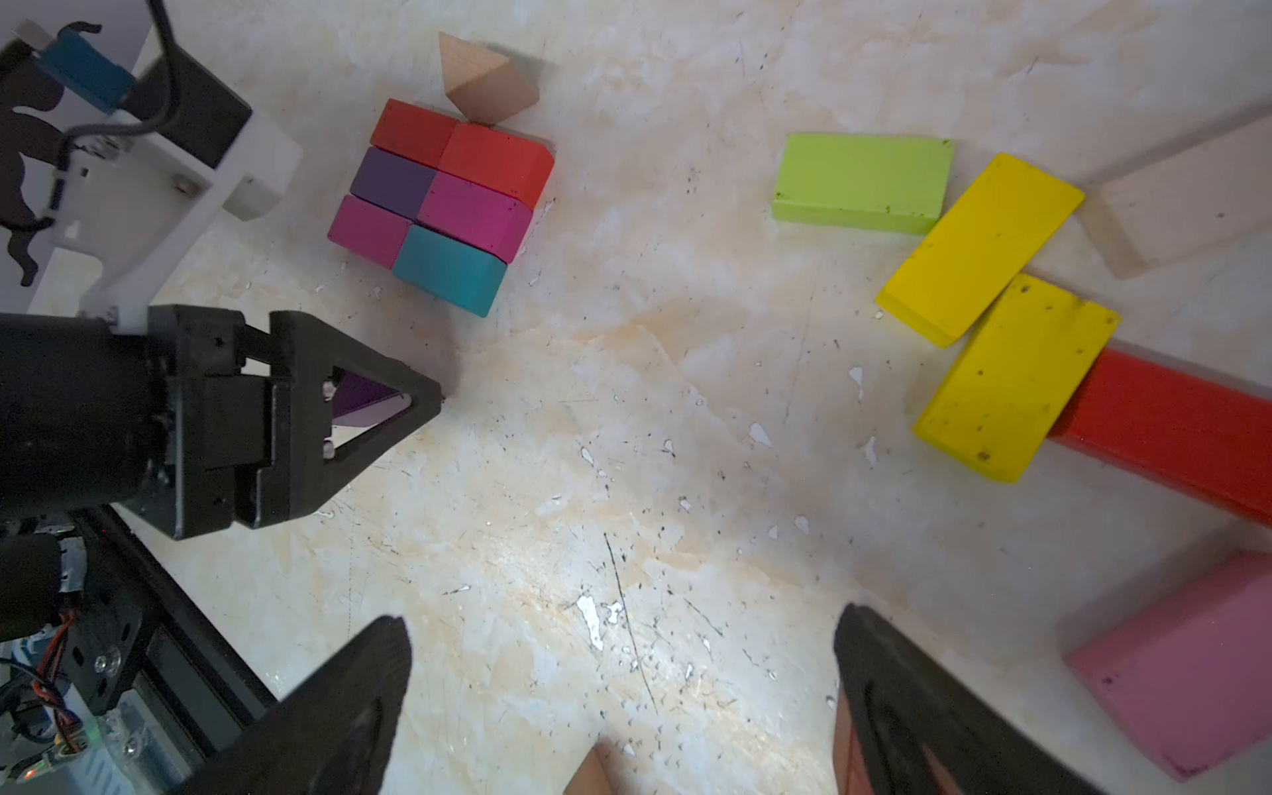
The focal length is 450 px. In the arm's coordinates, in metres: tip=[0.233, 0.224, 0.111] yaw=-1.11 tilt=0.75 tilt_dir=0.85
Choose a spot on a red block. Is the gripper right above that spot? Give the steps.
Red block: pixel (492, 158)
Going straight down, the gripper lands at: (701, 565)
Offset right in the image ≈ -0.101 m
Offset up in the image ≈ 0.188 m
Image right, in the arm's axes = (cos(yaw), sin(yaw)) = (cos(-1.11), sin(-1.11)) = (0.445, -0.896)
Image up, in the arm's axes = (-sin(yaw), cos(yaw)) = (0.896, 0.445)
Move = offset right * image right + offset up * image up = -0.101 * (0.445, -0.896) + 0.188 * (0.896, 0.445) = (0.124, 0.174) m
New position = tip + move = (0.233, 0.224) + (0.124, 0.174) = (0.357, 0.398) m
Distance to move = sqrt(0.124^2 + 0.174^2) = 0.214 m
Lined up (within 0.02 m)? 0.214 >= 0.02, so no
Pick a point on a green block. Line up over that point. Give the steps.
Green block: pixel (850, 180)
Going straight down, the gripper lands at: (701, 565)
Offset right in the image ≈ 0.067 m
Offset up in the image ≈ 0.140 m
Image right, in the arm's axes = (cos(yaw), sin(yaw)) = (cos(-1.11), sin(-1.11)) = (0.445, -0.896)
Image up, in the arm's axes = (-sin(yaw), cos(yaw)) = (0.896, 0.445)
Move = offset right * image right + offset up * image up = 0.067 * (0.445, -0.896) + 0.140 * (0.896, 0.445) = (0.155, 0.002) m
New position = tip + move = (0.233, 0.224) + (0.155, 0.002) = (0.388, 0.226) m
Distance to move = sqrt(0.155^2 + 0.002^2) = 0.155 m
Lined up to begin with (within 0.02 m)? 0.155 >= 0.02, so no
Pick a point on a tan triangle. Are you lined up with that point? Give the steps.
Tan triangle: pixel (470, 61)
Going straight down, the gripper lands at: (701, 565)
Offset right in the image ≈ -0.106 m
Offset up in the image ≈ 0.231 m
Image right, in the arm's axes = (cos(yaw), sin(yaw)) = (cos(-1.11), sin(-1.11)) = (0.445, -0.896)
Image up, in the arm's axes = (-sin(yaw), cos(yaw)) = (0.896, 0.445)
Move = offset right * image right + offset up * image up = -0.106 * (0.445, -0.896) + 0.231 * (0.896, 0.445) = (0.160, 0.198) m
New position = tip + move = (0.233, 0.224) + (0.160, 0.198) = (0.393, 0.422) m
Distance to move = sqrt(0.160^2 + 0.198^2) = 0.255 m
Lined up (within 0.02 m)? 0.255 >= 0.02, so no
